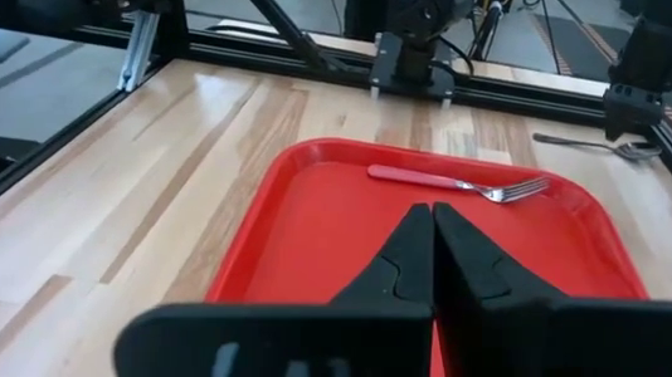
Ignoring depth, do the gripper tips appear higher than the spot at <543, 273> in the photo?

yes

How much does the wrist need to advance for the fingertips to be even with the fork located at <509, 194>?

31.3 centimeters

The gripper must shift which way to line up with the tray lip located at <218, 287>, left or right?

left

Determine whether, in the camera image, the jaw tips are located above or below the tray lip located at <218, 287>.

above

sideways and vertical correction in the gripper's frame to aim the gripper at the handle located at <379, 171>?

left 1.7 centimeters / down 12.2 centimeters

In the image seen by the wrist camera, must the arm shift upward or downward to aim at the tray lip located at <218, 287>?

down

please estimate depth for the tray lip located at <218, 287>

28.6 centimeters

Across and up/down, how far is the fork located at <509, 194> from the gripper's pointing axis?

right 12.7 centimeters / down 14.5 centimeters

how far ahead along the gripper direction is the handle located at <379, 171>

32.1 centimeters

